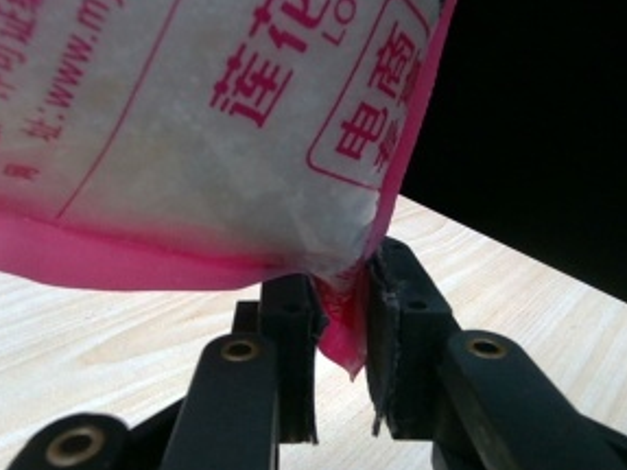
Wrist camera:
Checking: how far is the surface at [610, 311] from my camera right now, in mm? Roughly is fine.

282 mm.

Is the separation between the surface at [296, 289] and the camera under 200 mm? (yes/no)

Yes.

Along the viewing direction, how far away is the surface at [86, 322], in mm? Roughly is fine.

199 mm.

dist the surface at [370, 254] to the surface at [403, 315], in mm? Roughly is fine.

20 mm.

